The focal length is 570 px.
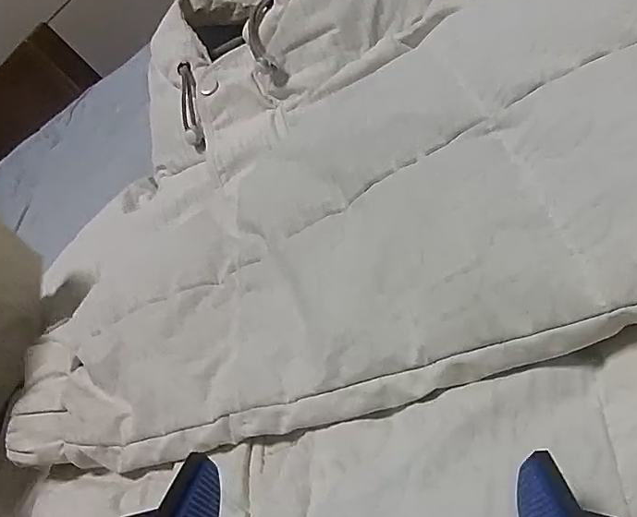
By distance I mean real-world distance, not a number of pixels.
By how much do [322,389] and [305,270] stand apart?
0.208 ft

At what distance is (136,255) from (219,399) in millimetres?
192

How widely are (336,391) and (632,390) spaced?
0.111 meters

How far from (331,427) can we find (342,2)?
0.305 m

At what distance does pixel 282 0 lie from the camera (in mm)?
397

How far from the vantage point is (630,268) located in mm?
159

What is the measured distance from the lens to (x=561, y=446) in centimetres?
15.1

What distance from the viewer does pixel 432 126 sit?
10.13 inches

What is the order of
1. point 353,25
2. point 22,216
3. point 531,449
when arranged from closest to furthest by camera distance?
point 531,449, point 353,25, point 22,216

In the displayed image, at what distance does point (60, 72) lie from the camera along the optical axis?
4.001ft

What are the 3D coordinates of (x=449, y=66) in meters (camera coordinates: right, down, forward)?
(0.066, -0.101, 0.278)

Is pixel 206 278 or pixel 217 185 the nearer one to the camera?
pixel 206 278

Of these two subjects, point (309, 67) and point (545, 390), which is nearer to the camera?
point (545, 390)

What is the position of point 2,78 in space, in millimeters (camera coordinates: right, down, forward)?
(-803, -474, 1228)

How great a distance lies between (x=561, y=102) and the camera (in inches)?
8.35

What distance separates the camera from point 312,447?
218 mm

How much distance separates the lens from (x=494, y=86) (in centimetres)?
24.5

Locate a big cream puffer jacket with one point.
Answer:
(467, 203)
